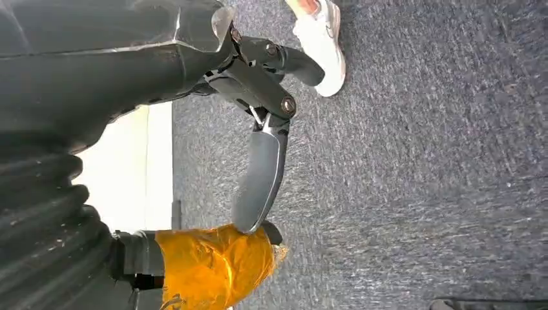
<question>How far off is the point at (x=308, y=168) from whoever took this picture?
1) 79.3 cm
2) 155.8 cm</question>
<answer>1)</answer>
<question>Which is farther from the spot the photo was taken from, the point at (x=487, y=79) or the point at (x=306, y=145)?
1) the point at (x=306, y=145)
2) the point at (x=487, y=79)</question>
<answer>1)</answer>
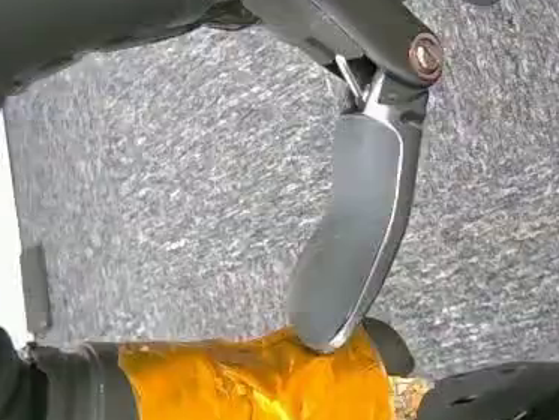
<question>How far off is the point at (x=156, y=189) from whoever took this picture?
1) 31.0 cm
2) 114.3 cm
3) 47.9 cm
4) 74.0 cm</question>
<answer>2)</answer>
<question>Which is farther from the spot the photo was taken from, the point at (x=107, y=128) or the point at (x=522, y=5)?
1) the point at (x=522, y=5)
2) the point at (x=107, y=128)</question>
<answer>2)</answer>
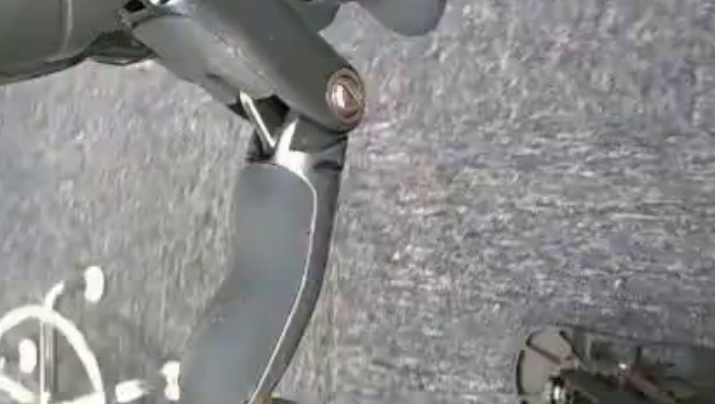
<question>How far off is the point at (x=129, y=159) from whoever took this picture?
1) 56.5 cm
2) 107.5 cm</question>
<answer>2)</answer>
<question>Which is farther from the spot the photo was taken from, the point at (x=587, y=333) or the point at (x=126, y=239)?
1) the point at (x=126, y=239)
2) the point at (x=587, y=333)</question>
<answer>1)</answer>
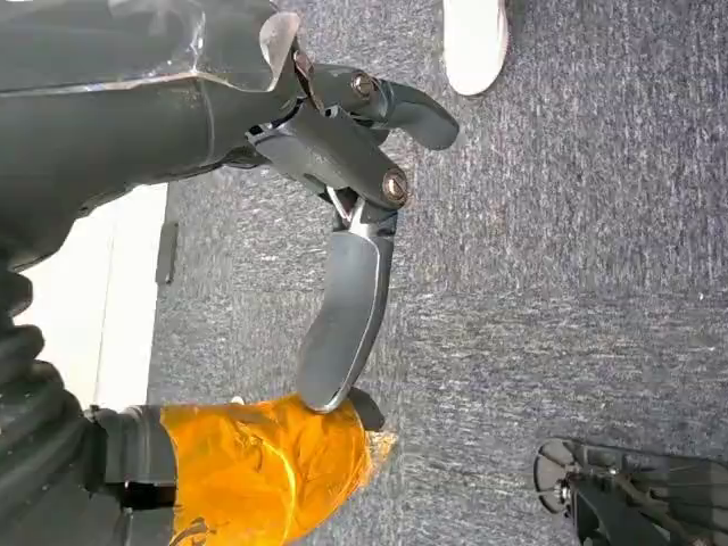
<question>How far off is the point at (x=678, y=79) from whoever took this picture?
1) 478.7 cm
2) 58.9 cm
3) 238.1 cm
4) 118.4 cm</question>
<answer>2)</answer>
<question>Which is farther from the spot the photo was taken from, the point at (x=687, y=455) or the point at (x=506, y=61)?
1) the point at (x=506, y=61)
2) the point at (x=687, y=455)</question>
<answer>1)</answer>
